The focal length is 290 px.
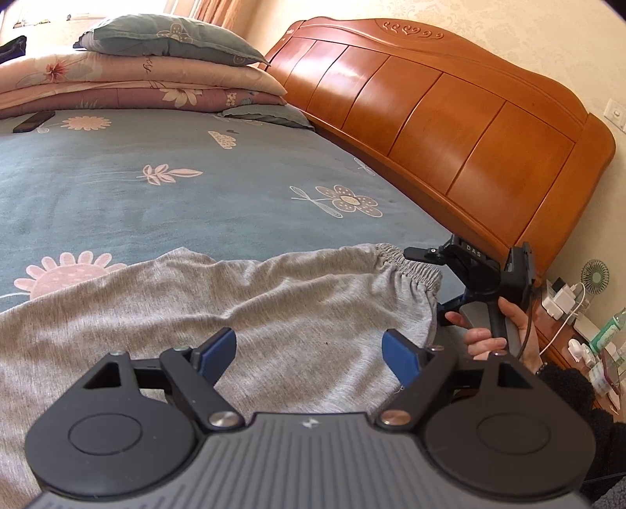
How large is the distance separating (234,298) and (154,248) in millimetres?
128

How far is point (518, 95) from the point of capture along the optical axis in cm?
60.8

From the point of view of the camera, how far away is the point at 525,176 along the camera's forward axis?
0.621 metres

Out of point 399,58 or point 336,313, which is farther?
point 399,58

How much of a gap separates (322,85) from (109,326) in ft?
4.223

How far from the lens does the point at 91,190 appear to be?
1.159 feet

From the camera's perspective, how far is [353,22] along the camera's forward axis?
1.058 m

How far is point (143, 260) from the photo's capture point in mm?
300

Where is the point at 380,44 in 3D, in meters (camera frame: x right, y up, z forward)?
(0.298, 0.928, 0.951)

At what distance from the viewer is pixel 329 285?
0.353 m

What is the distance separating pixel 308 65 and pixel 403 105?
2.095ft

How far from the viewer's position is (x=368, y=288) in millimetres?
366

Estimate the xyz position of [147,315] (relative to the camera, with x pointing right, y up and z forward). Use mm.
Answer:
(-148, -47, 235)

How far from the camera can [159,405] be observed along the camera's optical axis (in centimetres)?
6.1

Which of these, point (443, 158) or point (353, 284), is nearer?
point (353, 284)

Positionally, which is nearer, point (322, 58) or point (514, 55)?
point (514, 55)

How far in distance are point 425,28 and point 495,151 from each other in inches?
25.13

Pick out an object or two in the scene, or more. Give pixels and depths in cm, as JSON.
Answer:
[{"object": "bed", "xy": [196, 203], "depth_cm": 42.9}, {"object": "headboard", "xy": [449, 129], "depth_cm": 76.8}]
